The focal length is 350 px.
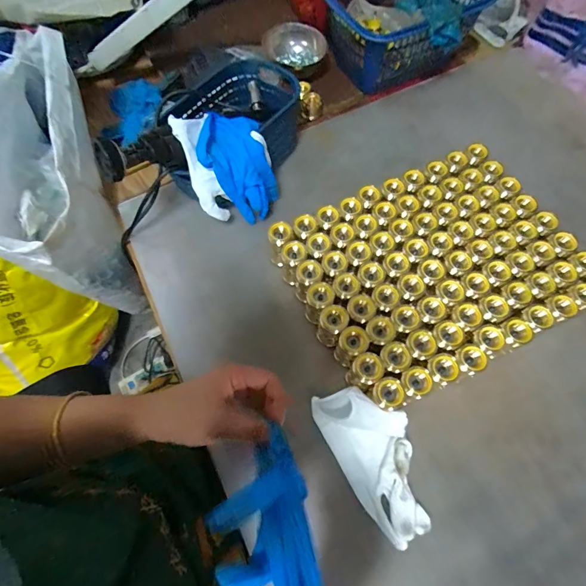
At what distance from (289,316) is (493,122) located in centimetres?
45.4

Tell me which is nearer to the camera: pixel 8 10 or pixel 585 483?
pixel 585 483

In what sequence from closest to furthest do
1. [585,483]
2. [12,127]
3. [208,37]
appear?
[585,483] < [12,127] < [208,37]

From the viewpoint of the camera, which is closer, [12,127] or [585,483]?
[585,483]

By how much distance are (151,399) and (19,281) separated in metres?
0.573

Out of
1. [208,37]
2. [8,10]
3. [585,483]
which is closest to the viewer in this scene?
[585,483]

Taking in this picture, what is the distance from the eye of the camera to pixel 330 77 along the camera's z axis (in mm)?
590

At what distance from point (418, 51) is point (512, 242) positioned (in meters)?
0.347

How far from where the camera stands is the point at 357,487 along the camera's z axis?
1.174ft

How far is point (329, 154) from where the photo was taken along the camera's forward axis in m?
0.539

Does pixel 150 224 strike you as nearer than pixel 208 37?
Yes

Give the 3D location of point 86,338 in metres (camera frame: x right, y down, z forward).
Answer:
(-0.532, 0.118, 0.894)

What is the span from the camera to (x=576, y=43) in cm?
57.8

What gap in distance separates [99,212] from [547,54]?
2.706ft

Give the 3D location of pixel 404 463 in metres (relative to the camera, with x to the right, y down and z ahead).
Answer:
(0.110, 0.168, 0.341)

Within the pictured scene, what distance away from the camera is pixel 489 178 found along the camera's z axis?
455 mm

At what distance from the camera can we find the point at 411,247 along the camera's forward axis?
421 mm

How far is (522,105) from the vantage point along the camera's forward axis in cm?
58.1

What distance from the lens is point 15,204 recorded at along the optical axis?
0.515 m

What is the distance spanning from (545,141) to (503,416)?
16.81 inches

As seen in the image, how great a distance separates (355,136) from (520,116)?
0.273 m

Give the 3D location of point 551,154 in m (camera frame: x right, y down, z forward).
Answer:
(0.385, -0.207, 0.518)

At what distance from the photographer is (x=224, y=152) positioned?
42.7 cm
